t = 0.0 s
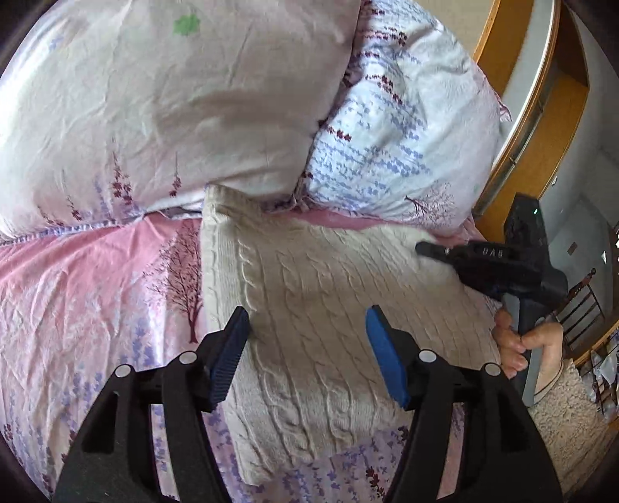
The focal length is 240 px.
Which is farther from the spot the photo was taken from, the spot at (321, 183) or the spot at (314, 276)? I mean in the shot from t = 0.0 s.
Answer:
The spot at (321, 183)
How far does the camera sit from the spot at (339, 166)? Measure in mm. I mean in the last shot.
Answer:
Approximately 271 millimeters
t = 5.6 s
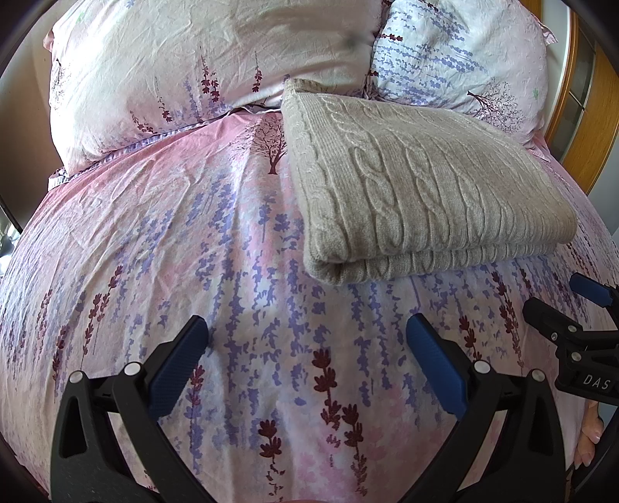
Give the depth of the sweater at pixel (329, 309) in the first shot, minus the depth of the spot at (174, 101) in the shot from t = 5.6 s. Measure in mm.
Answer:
-43 millimeters
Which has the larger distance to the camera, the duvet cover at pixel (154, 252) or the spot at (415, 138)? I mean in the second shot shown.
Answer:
The duvet cover at pixel (154, 252)
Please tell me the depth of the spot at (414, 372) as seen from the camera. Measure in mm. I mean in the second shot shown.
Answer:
Approximately 95 millimeters
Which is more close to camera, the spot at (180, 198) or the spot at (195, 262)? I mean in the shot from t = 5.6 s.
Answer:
The spot at (195, 262)
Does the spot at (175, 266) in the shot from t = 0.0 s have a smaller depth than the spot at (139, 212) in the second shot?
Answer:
No
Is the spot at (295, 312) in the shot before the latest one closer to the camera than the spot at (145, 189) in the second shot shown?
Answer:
Yes
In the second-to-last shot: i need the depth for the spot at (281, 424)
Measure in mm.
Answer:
Approximately 97 millimeters
